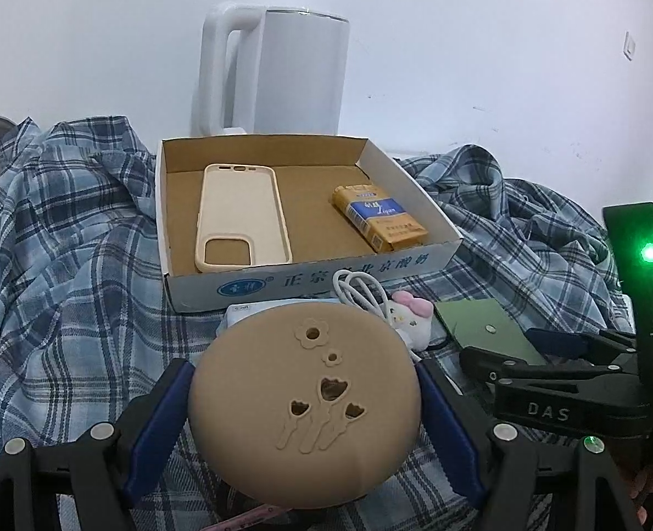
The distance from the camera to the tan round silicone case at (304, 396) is 10.0 cm.
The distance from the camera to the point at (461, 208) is 36.1 cm.
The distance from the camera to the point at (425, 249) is 25.9 cm.
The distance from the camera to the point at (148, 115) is 40.0 cm.
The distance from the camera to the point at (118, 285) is 18.5 cm.
